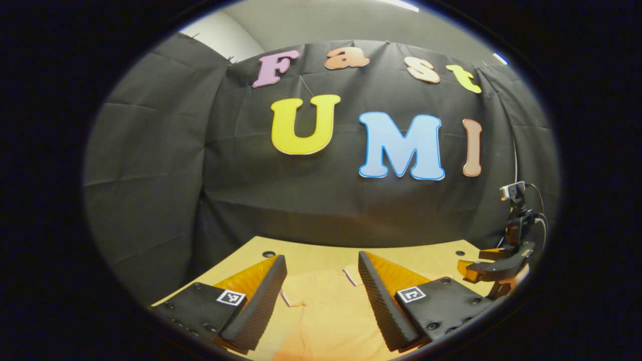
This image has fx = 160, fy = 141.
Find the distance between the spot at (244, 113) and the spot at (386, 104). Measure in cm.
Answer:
80.2
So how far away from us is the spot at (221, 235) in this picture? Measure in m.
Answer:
0.847
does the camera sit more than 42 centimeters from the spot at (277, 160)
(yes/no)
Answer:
yes
